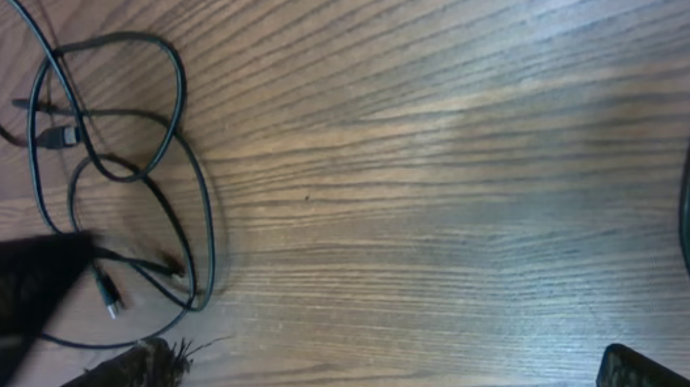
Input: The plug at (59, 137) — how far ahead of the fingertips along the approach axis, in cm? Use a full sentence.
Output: The fingertips would draw even with the plug at (59, 137) after a forward move of 25.6 centimeters.
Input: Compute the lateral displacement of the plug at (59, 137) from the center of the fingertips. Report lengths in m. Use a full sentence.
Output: To line the gripper up with the plug at (59, 137), it needs to move 0.270 meters to the left.
